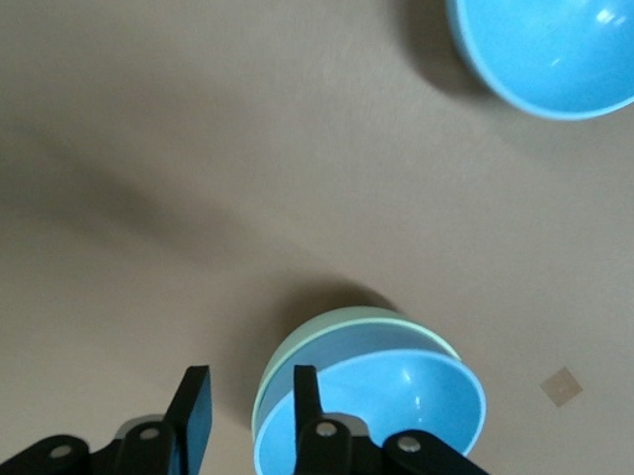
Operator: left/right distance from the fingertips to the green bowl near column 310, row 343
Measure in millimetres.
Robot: right: 26 mm
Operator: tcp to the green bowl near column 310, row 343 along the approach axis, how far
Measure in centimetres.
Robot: 10.2 cm
